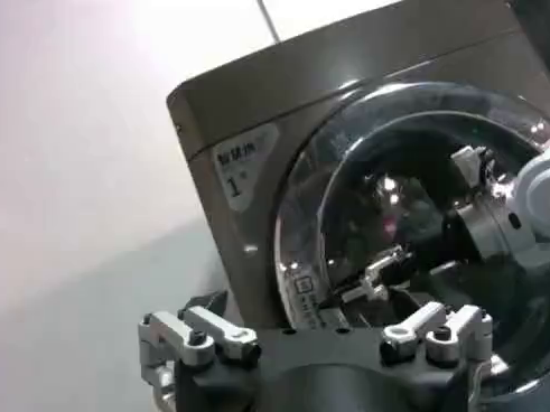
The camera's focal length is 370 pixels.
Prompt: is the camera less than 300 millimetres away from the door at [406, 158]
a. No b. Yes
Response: a.

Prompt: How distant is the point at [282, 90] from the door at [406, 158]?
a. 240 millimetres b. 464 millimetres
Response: a.

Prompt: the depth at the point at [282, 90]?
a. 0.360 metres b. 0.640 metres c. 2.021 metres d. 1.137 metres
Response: b.

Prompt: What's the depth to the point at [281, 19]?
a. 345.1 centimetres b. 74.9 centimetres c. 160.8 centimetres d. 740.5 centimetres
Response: c.

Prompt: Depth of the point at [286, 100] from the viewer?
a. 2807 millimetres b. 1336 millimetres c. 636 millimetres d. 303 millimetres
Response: c.

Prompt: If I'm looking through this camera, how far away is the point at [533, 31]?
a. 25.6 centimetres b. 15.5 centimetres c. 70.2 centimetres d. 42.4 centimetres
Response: c.

